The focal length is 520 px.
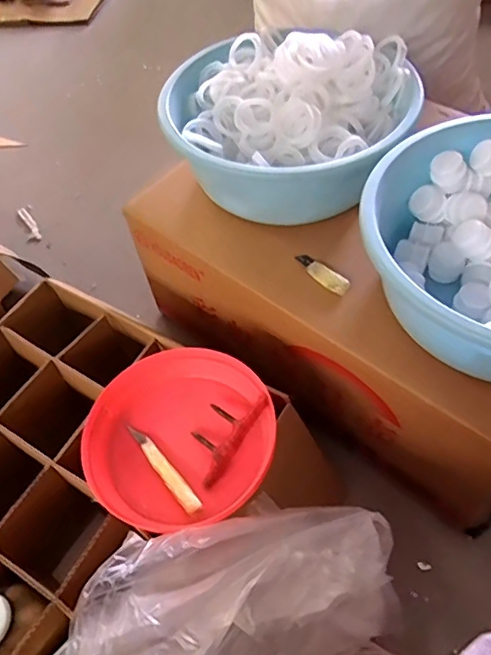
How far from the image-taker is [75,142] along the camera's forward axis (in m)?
1.442

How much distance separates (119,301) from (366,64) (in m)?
0.643

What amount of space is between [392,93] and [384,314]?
0.360 metres

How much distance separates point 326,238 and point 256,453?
313 mm

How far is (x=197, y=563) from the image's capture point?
20.41 inches

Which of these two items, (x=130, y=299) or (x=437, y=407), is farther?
(x=130, y=299)

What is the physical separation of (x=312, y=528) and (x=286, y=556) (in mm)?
40

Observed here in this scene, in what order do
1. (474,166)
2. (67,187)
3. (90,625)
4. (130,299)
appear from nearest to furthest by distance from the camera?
(90,625)
(474,166)
(130,299)
(67,187)

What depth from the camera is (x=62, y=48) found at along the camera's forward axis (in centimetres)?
190.0

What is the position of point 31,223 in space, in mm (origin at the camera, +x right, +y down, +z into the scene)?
(-513, -249, 1251)

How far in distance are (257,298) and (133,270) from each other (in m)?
0.475

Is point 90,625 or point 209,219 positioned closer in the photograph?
point 90,625

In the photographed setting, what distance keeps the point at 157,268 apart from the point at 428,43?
0.718m

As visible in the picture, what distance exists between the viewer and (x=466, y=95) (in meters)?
1.273

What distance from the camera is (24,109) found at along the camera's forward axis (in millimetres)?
1638

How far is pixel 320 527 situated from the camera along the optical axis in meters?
0.554

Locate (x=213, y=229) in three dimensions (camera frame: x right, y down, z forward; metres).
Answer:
(-0.048, -0.145, 0.775)

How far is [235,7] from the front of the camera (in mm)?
1892

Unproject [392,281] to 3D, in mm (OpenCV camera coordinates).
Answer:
(152, -48, 541)

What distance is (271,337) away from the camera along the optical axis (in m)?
0.775

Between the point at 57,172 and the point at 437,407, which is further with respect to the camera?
the point at 57,172

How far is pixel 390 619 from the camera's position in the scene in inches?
22.18

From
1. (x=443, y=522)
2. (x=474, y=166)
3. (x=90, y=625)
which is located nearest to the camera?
(x=90, y=625)
